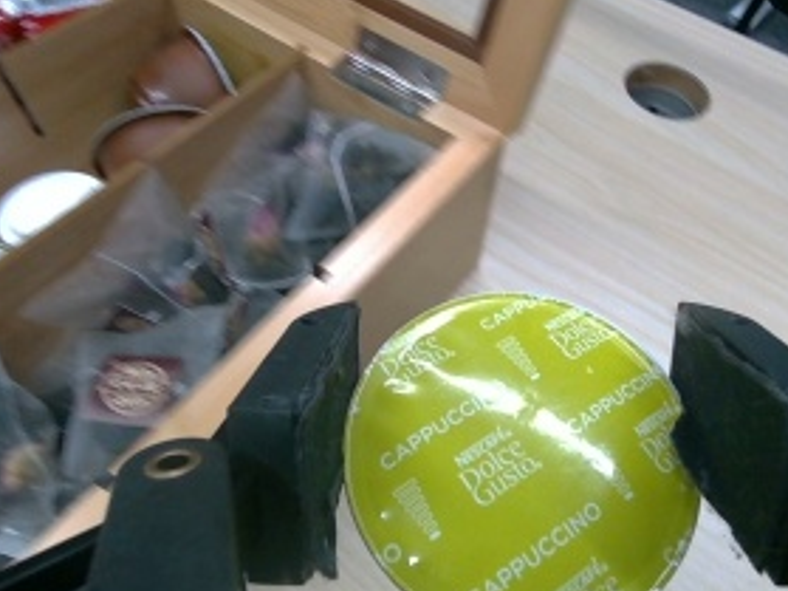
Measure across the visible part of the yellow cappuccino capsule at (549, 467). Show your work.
Real size ≈ 4.3 cm
Edge pixels: (348, 467), (682, 467)
Size in pixels = 682 - 348 = 334 px
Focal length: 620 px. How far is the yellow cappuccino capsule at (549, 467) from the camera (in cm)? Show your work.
Depth = focal length × real size / size in pixels = 620 × 4.3 / 334 = 8.0 cm
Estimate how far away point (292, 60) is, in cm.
21.3
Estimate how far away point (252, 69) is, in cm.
23.4
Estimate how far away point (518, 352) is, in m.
0.085
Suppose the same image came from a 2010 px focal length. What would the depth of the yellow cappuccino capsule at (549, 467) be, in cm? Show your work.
Depth = focal length × real size / size in pixels = 2010 × 4.3 / 334 = 25.9 cm
